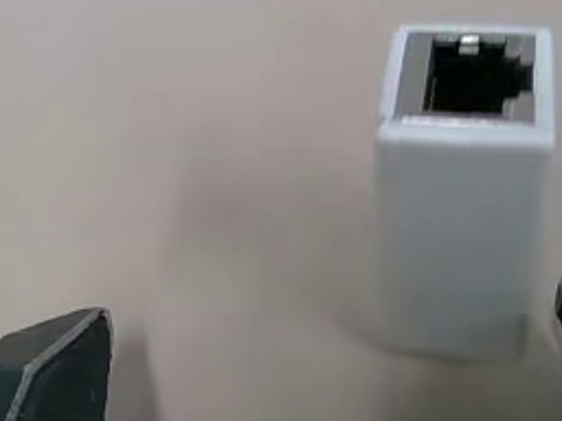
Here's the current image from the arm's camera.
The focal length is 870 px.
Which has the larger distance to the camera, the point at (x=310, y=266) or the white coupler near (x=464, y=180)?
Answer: The point at (x=310, y=266)
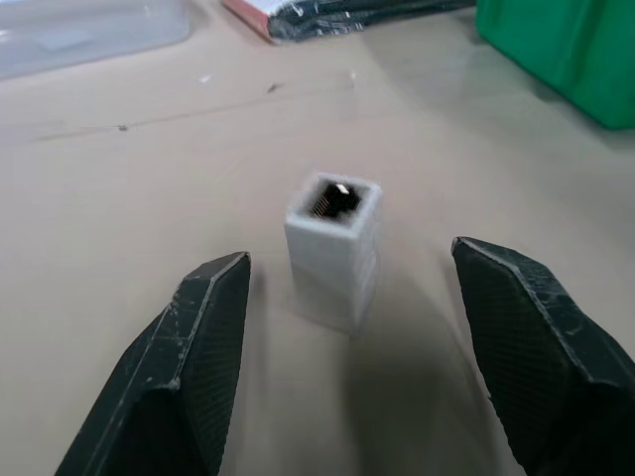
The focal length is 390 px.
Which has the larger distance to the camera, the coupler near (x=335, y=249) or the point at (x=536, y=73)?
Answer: The point at (x=536, y=73)
